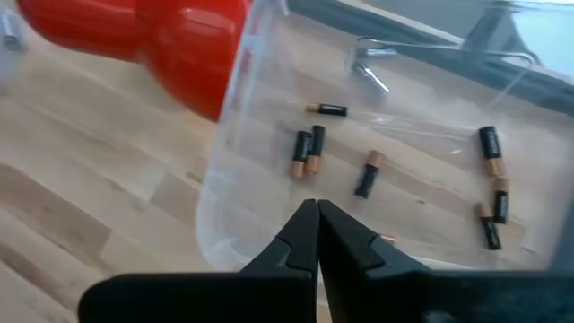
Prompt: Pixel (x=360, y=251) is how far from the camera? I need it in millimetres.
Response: 66

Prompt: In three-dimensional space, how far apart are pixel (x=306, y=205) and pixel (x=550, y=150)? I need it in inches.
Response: 12.3

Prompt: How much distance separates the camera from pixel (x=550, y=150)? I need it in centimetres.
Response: 28.5

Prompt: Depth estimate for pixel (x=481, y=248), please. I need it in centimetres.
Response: 27.2

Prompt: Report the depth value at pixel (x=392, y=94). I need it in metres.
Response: 0.314

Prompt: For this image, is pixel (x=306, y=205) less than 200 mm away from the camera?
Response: Yes

